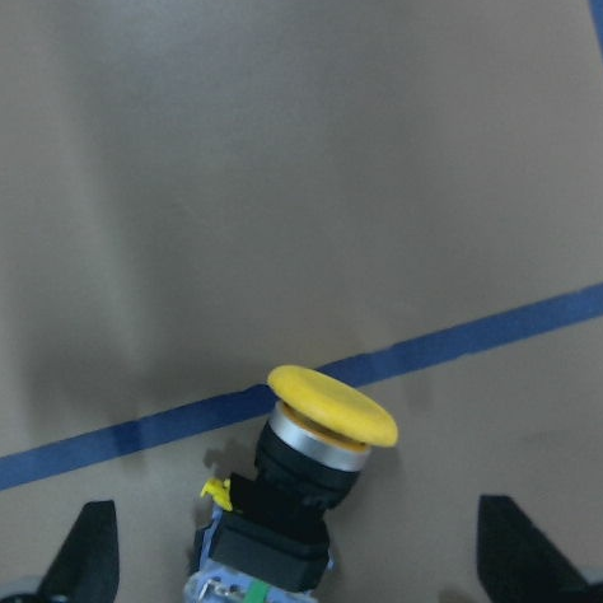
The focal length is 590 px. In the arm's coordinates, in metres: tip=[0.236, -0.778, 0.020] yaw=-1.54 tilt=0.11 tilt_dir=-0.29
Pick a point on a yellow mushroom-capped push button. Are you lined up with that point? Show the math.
Yellow mushroom-capped push button: pixel (317, 396)
Spot straight below the gripper: (292, 511)
Gap right in the picture ≈ 0.007 m
Gap up in the picture ≈ 0.032 m
Picture right, in the arm's axes = (cos(yaw), sin(yaw)) = (cos(-1.54), sin(-1.54)) = (0.031, -1.000)
Picture up, in the arm's axes = (-sin(yaw), cos(yaw)) = (1.000, 0.031)
Move = gap right × picture right + gap up × picture up = 0.007 × (0.031, -1.000) + 0.032 × (1.000, 0.031) = (0.032, -0.006) m
Target = tip + move = (0.236, -0.778) + (0.032, -0.006) = (0.268, -0.784) m
Length of the move = √(0.032² + (-0.006)²) = 0.033 m
Lined up (within 0.02 m)? 0.033 ≥ 0.02, so no
